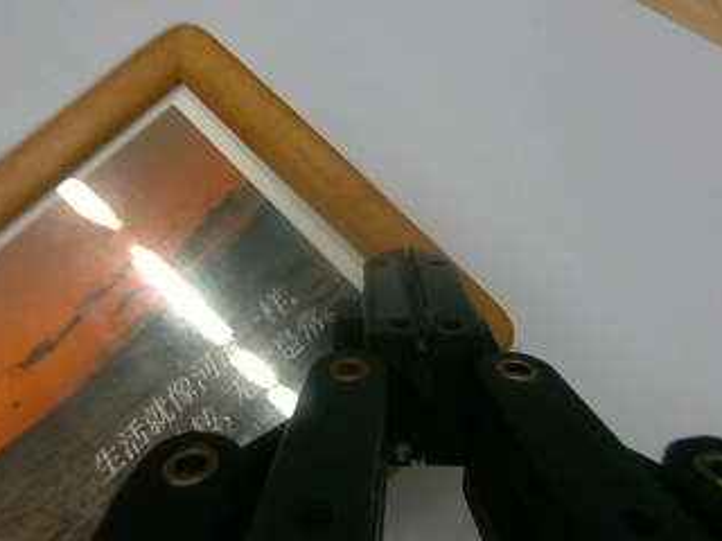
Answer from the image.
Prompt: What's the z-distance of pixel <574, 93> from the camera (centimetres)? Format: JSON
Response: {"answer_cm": 22.4}

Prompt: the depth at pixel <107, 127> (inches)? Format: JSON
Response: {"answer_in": 5.0}

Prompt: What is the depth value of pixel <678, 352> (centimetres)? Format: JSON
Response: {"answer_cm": 17.0}

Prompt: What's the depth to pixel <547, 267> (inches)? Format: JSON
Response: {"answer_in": 7.1}

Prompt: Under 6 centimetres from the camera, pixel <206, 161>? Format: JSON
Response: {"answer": false}

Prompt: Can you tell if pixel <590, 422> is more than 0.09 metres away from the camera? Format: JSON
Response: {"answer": false}

